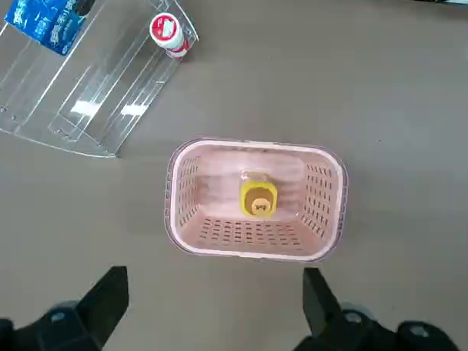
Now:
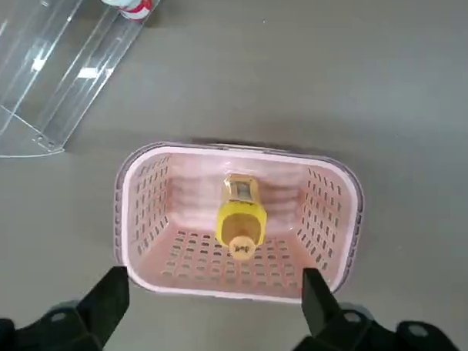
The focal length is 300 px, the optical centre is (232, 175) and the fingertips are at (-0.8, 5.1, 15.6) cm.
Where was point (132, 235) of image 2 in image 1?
[177, 209]
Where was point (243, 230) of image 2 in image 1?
[261, 196]
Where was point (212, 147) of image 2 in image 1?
[236, 140]
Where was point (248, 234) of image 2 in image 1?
[265, 198]
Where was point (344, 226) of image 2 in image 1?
[334, 198]
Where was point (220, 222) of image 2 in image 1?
[243, 194]
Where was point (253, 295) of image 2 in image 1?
[268, 255]
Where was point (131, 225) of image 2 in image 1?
[176, 201]
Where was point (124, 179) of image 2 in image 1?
[174, 164]
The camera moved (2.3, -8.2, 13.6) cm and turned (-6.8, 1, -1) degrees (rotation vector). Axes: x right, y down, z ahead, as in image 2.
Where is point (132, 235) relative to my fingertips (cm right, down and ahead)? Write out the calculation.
In image 1: (177, 209)
Lens distortion: small
Corrected for the turn = (177, 209) rotated by (6.8, -1, 1) degrees = (172, 172)
Parallax in y = 172 - 235 = -63 px
Pixels from centre = 172 - 175 = -3 px
Depth = (focal length × move down - pixels from centre × move ahead) / parallax = (300 × (-8.2) - (-3) × 13.6) / (-63) = (-2460 - (-40.8)) / (-63) = -2419.2 / (-63) = 38.4 cm
Right of the camera = (x - centre x) × depth / focal length = (132 - 232) × 38.4 / 300 = -12.8 cm
Down from the camera = (y - centre y) × depth / focal length = (235 - 175) × 38.4 / 300 = 7.7 cm
From the fingertips = (right, down, depth) - fingertips = (-12.8, 7.7, 38.4) - (-0.8, 5.1, 15.6) = (-12.0, 2.6, 22.8) cm
Is that point where the fingertips would close? no
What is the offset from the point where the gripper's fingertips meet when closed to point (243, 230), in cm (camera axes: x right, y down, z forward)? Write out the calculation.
In image 1: (261, 196)
Lens distortion: small
Corrected for the turn = (261, 196) rotated by (6.8, -1, 1) degrees = (256, 161)
Parallax in y = 161 - 230 = -69 px
Pixels from centre = 161 - 175 = -14 px
Depth = (focal length × move down - pixels from centre × move ahead) / parallax = (300 × (-8.2) - (-14) × 13.6) / (-69) = (-2460 - (-190.4)) / (-69) = -2269.6 / (-69) = 32.9 cm
Right of the camera = (x - centre x) × depth / focal length = (243 - 232) × 32.9 / 300 = 1.2 cm
Down from the camera = (y - centre y) × depth / focal length = (230 - 175) × 32.9 / 300 = 6.0 cm
From the fingertips = (right, down, depth) - fingertips = (1.2, 6.0, 32.9) - (-0.8, 5.1, 15.6) = (2.0, 0.9, 17.3) cm
Is that point where the fingertips would close? no
